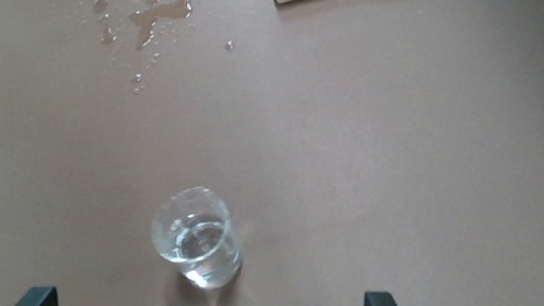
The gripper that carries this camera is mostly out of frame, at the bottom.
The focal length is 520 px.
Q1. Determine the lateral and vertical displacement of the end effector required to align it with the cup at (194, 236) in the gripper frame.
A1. 27 mm to the left, then 53 mm down

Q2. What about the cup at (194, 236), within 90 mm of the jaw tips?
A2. Nope

